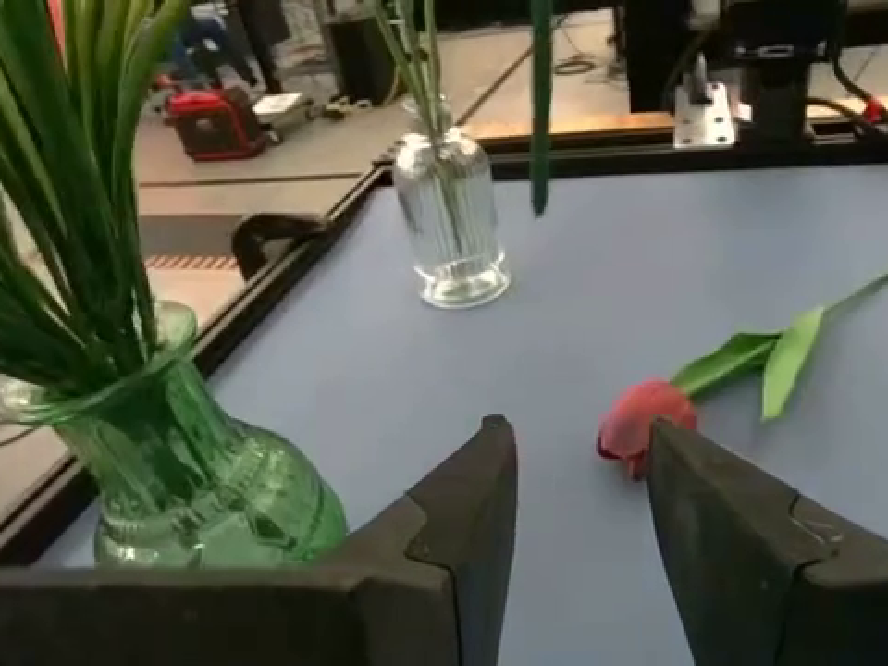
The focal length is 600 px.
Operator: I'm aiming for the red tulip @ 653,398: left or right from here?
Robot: right
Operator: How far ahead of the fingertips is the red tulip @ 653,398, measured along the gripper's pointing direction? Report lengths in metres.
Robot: Looks like 0.143 m.
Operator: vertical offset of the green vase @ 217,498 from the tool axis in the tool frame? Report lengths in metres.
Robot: Go 0.049 m down.
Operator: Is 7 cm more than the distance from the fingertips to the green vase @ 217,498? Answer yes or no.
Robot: No.
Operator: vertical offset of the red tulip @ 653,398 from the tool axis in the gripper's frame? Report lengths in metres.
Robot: It's 0.060 m down.
